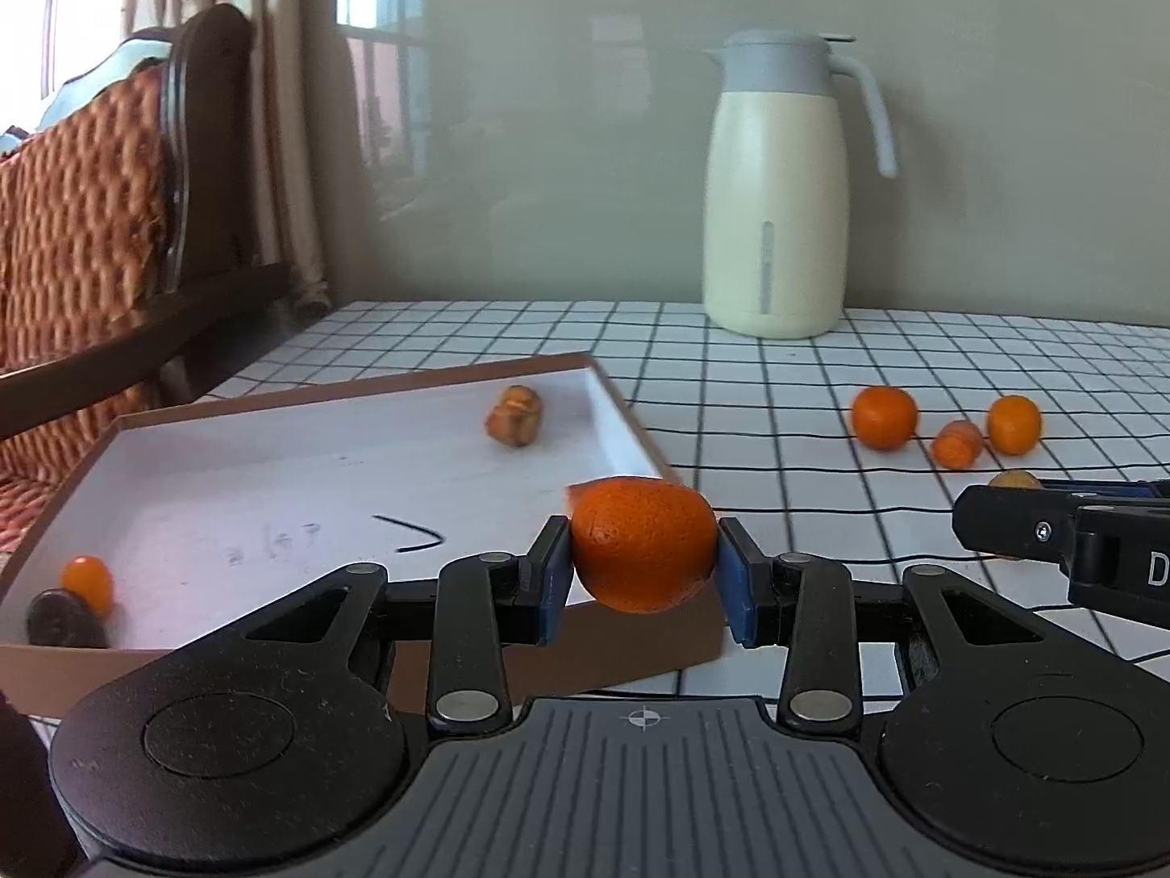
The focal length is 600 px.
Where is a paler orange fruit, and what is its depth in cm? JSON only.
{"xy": [643, 537], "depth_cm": 13.1}
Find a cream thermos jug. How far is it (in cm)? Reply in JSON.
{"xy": [776, 216], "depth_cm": 47.6}
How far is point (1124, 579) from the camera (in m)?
0.07
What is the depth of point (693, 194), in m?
0.61
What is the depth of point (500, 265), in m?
0.67
